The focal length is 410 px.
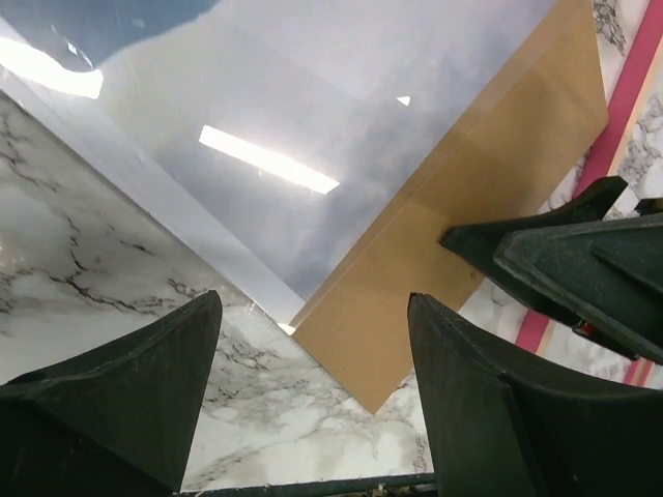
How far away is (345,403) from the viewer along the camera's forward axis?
24.8cm

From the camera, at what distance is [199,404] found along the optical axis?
124mm

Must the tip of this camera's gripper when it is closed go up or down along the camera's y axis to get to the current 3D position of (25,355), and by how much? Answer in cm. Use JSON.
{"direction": "down", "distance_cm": 1.9}

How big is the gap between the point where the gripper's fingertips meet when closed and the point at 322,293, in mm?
62

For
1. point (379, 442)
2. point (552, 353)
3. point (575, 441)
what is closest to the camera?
point (575, 441)

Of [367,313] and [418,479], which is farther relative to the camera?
[418,479]

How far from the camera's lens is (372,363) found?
0.810 feet

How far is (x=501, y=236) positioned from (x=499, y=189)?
0.04 m

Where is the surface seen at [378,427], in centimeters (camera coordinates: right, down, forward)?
(3.0, 11.7, 27.2)

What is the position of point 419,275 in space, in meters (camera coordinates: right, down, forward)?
(0.052, 0.014, 0.250)

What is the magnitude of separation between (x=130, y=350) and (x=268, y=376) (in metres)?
0.13

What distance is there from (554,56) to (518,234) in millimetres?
178

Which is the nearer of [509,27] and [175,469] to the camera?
[175,469]

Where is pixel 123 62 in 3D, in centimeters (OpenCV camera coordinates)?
(-7.3, -6.6, 13.8)

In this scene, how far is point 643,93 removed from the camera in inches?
13.00

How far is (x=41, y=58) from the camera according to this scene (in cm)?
12.7

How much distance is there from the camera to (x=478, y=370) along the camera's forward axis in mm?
81

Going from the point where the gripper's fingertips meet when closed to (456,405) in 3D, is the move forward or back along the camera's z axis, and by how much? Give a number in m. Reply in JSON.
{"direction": "back", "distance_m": 0.054}

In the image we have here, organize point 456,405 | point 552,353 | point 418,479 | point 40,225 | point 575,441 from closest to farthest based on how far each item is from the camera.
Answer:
1. point 575,441
2. point 456,405
3. point 40,225
4. point 418,479
5. point 552,353

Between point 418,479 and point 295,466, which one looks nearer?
point 295,466

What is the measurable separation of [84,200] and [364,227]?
127mm

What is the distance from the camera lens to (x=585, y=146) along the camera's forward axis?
0.32 meters

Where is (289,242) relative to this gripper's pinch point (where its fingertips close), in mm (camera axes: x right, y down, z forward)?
(-15, -24, 44)

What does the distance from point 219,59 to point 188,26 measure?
15 mm

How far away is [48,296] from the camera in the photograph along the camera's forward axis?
5.78 inches

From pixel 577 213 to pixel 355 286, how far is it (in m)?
0.15

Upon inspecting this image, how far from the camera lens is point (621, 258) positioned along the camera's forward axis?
0.16 metres
